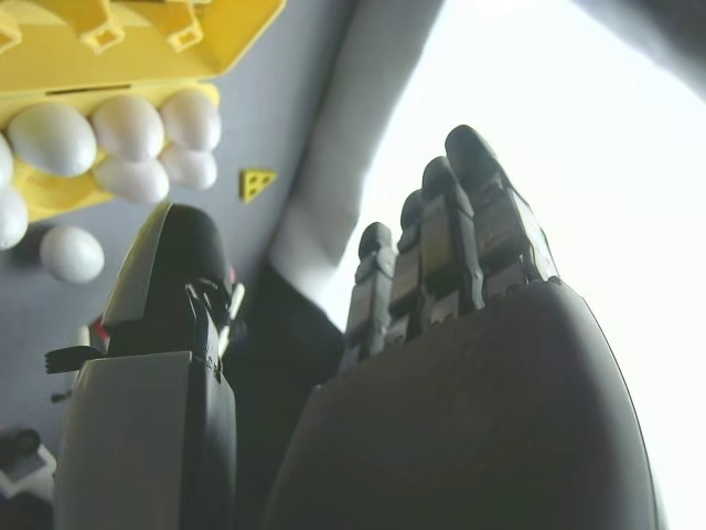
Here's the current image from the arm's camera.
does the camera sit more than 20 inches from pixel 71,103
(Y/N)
N.
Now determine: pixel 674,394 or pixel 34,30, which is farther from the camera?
Pixel 674,394.
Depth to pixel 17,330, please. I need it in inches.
~13.0 inches.
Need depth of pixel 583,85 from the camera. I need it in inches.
~11.0 inches.
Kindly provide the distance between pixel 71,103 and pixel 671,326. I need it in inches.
~20.8 inches.
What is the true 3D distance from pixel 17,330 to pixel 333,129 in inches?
~14.7 inches.
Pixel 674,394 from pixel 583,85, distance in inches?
~14.3 inches.
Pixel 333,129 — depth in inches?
~16.6 inches.
